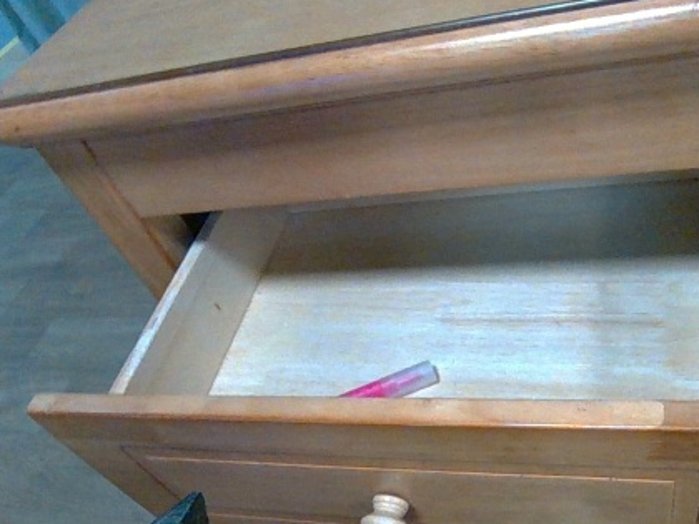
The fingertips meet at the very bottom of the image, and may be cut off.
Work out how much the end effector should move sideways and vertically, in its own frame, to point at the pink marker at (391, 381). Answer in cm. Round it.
2 cm left and 16 cm down
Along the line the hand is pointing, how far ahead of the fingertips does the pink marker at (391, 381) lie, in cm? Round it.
Approx. 29 cm
